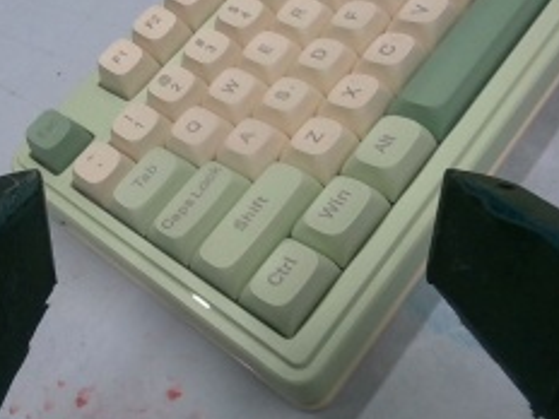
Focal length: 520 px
Input: Pixel (x=504, y=229) or pixel (x=97, y=400): which one is farther away from the camera?
Output: Pixel (x=97, y=400).
Input: The keyboard at (x=280, y=80) or pixel (x=169, y=244): which one is farther away from the camera?
Output: The keyboard at (x=280, y=80).
Input: Pixel (x=336, y=174) or pixel (x=150, y=18): which one is farther away from the camera?
Output: Pixel (x=150, y=18).
Input: What is the Euclidean distance between pixel (x=150, y=18) and the keyboard at (x=280, y=80)?
Output: 2.5 inches.
Input: What is the depth value of pixel (x=521, y=61)?
Output: 6.5 inches.
Input: What's the distance from my viewpoint to pixel (x=254, y=148)?
Output: 6.2 inches.
